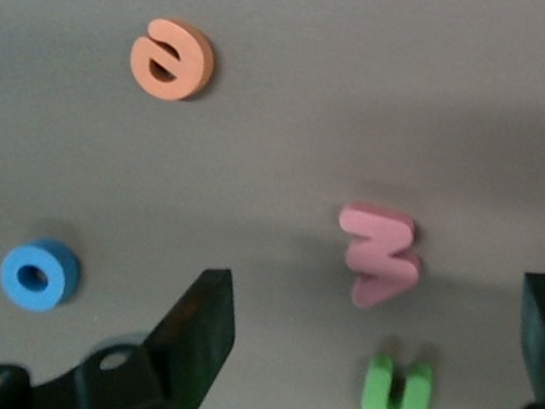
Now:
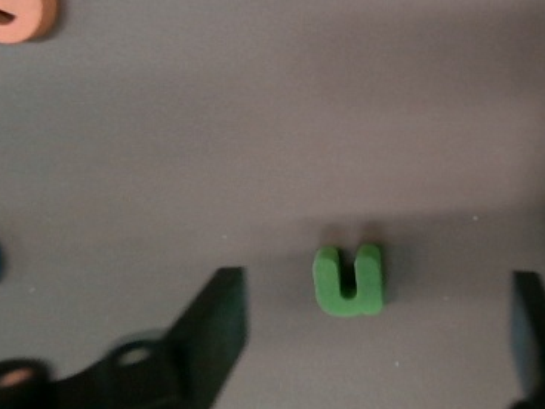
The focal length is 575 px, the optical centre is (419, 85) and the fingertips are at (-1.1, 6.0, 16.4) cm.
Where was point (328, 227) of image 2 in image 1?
[388, 337]
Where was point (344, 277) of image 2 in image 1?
[393, 390]
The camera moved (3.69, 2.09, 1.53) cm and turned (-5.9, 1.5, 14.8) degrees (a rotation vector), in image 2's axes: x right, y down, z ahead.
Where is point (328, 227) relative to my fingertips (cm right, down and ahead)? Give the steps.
Same point in image 1: (388, 337)
Lens distortion: small
With the camera's turn undone = (388, 337) rotated by (5.9, -1.5, -14.8) degrees = (430, 271)
Parallax in x = 430 − 328 = 102 px
Pixels from centre = 430 − 419 = 11 px
Depth = (focal length × move right − pixels from centre × move ahead) ÷ parallax = (575 × 3.69 − 11 × 1.53) ÷ 102 = (2121.75 − 16.83) ÷ 102 = 2104.92 ÷ 102 = 20.6 cm
Right of the camera = (x − centre x) × depth ÷ focal length = (328 − 419) × 20.6 ÷ 575 = -3.3 cm
Down from the camera = (y − centre y) × depth ÷ focal length = (227 − 85) × 20.6 ÷ 575 = 5.1 cm
Offset = (right, down, depth) − fingertips = (-3.3, 5.1, 20.6) − (-1.1, 6.0, 16.4) = (-2.2, -0.9, 4.2) cm
Is that point where the fingertips would close? no
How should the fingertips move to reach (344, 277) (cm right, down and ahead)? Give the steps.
Same point in image 1: (393, 390)
Lens distortion: small
With the camera's turn undone = (393, 390) rotated by (5.9, -1.5, -14.8) degrees = (447, 317)
Parallax in x = 447 − 344 = 103 px
Pixels from centre = 447 − 419 = 28 px
Depth = (focal length × move right − pixels from centre × move ahead) ÷ parallax = (575 × 3.69 − 28 × 1.53) ÷ 103 = (2121.75 − 42.84) ÷ 103 = 2078.91 ÷ 103 = 20.2 cm
Right of the camera = (x − centre x) × depth ÷ focal length = (344 − 419) × 20.2 ÷ 575 = -2.6 cm
Down from the camera = (y − centre y) × depth ÷ focal length = (277 − 85) × 20.2 ÷ 575 = 6.7 cm
Offset = (right, down, depth) − fingertips = (-2.6, 6.7, 20.2) − (-1.1, 6.0, 16.4) = (-1.5, 0.7, 3.8) cm
Is that point where the fingertips would close? no
